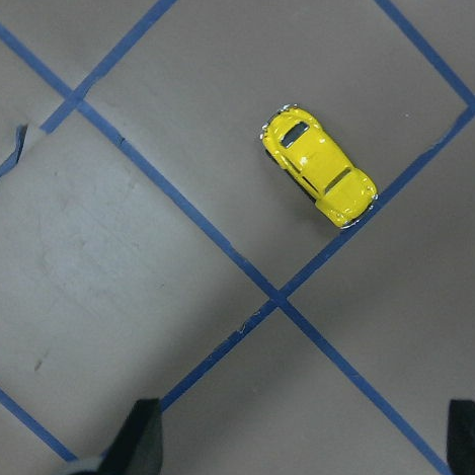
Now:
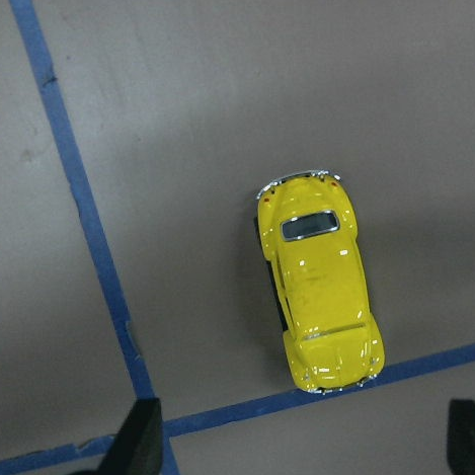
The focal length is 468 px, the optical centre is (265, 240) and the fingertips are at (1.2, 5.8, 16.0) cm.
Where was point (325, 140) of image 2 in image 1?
[278, 89]
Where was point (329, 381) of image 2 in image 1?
[353, 213]
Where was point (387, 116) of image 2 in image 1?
[303, 59]
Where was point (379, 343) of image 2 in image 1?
[367, 179]
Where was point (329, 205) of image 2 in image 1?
[298, 119]
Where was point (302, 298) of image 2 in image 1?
[311, 170]
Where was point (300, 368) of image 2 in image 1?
[332, 212]
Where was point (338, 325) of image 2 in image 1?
[336, 175]
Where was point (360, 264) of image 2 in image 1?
[331, 141]
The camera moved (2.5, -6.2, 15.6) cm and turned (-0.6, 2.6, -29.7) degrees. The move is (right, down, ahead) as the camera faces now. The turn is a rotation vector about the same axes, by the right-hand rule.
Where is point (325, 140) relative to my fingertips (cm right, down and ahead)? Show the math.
Match in image 1: (278, 89)
Lens distortion: small
Corrected for the turn = (278, 89) rotated by (0.6, -2.6, 29.7) degrees = (332, 105)
Parallax in y = 105 - 140 = -35 px
Pixels from centre = 105 - 240 = -135 px
Depth = (focal length * move down - pixels from centre * move ahead) / parallax = (468 * (-6.2) - (-135) * 15.6) / (-35) = (-2901.6 - (-2106)) / (-35) = -795.6 / (-35) = 22.7 cm
Right of the camera = (x - centre x) * depth / focal length = (325 - 265) * 22.7 / 468 = 2.9 cm
Down from the camera = (y - centre y) * depth / focal length = (140 - 240) * 22.7 / 468 = -4.9 cm
From the fingertips = (right, down, depth) - fingertips = (2.9, -4.9, 22.7) - (1.2, 5.8, 16.0) = (1.7, -10.7, 6.7) cm
Between the fingers? no
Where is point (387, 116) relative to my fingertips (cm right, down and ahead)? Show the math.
Match in image 1: (303, 59)
Lens distortion: small, but the parallax is too slight for a reliable depth
Depth by eye ~ 22.5 cm
Right of the camera = (x - centre x) * depth / focal length = (387 - 265) * 22.5 / 468 = 5.9 cm
Down from the camera = (y - centre y) * depth / focal length = (116 - 240) * 22.5 / 468 = -6.0 cm
From the fingertips = (right, down, depth) - fingertips = (5.9, -6.0, 22.5) - (1.2, 5.8, 16.0) = (4.7, -11.8, 6.5) cm
Between the fingers? no
